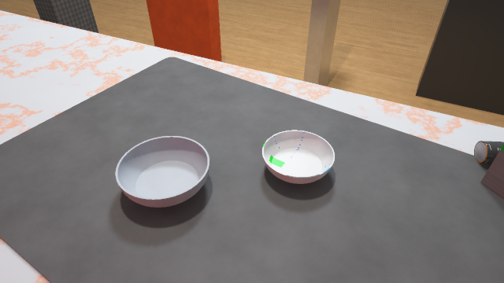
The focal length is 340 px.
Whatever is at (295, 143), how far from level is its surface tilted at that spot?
51°

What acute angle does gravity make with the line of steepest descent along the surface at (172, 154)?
41°

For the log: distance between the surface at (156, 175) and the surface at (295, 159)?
16 cm

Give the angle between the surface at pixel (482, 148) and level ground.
89°

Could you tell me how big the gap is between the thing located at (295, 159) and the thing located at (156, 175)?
6 cm

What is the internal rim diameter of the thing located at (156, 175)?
9 cm

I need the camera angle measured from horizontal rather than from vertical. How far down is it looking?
39°

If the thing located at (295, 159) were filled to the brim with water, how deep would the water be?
2 cm

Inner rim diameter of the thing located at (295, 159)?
8 cm

